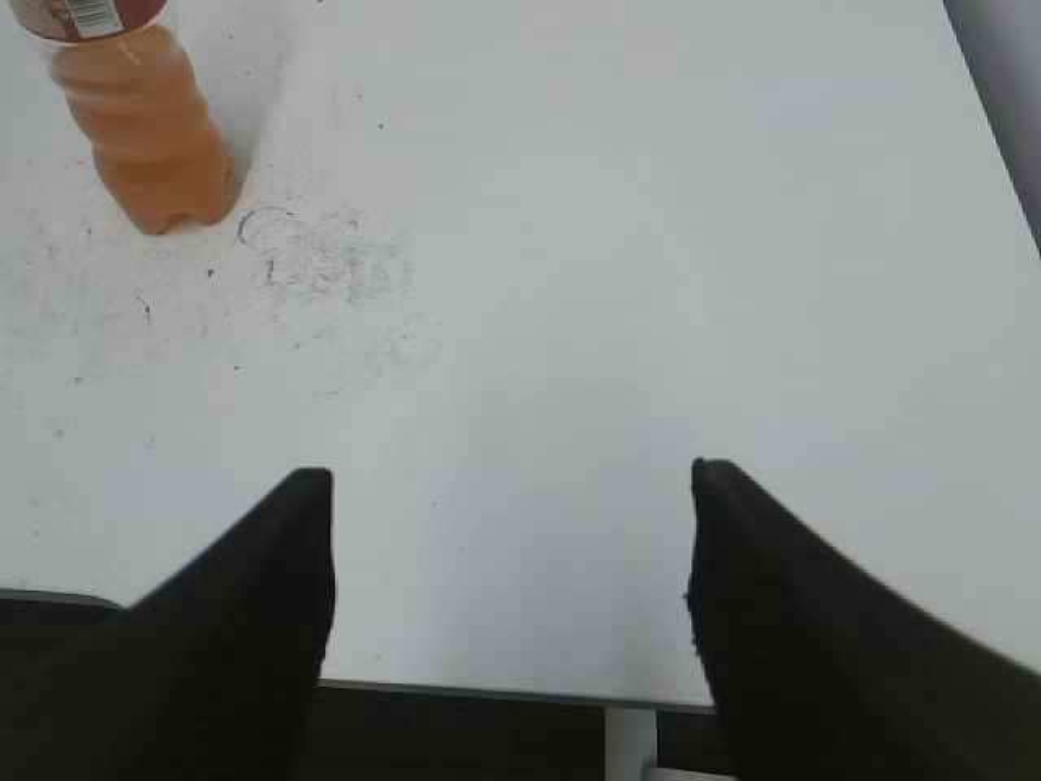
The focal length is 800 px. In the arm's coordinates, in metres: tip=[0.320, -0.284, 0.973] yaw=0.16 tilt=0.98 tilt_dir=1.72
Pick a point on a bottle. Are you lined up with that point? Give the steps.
Bottle: at (121, 65)
Going straight down, the gripper lands at: (494, 723)
Offset right in the image ≈ -0.148 m
Offset up in the image ≈ 0.223 m
Image right, in the arm's axes = (cos(yaw), sin(yaw)) = (cos(0.16), sin(0.16)) = (0.987, 0.159)
Image up, in the arm's axes = (-sin(yaw), cos(yaw)) = (-0.159, 0.987)
Move = offset right * image right + offset up * image up = -0.148 * (0.987, 0.159) + 0.223 * (-0.159, 0.987) = (-0.182, 0.197) m
New position = tip + move = (0.320, -0.284) + (-0.182, 0.197) = (0.138, -0.087) m
Length of the move = sqrt((-0.182)^2 + 0.197^2) = 0.268 m
Lined up (within 0.02 m)? 0.268 >= 0.02, so no
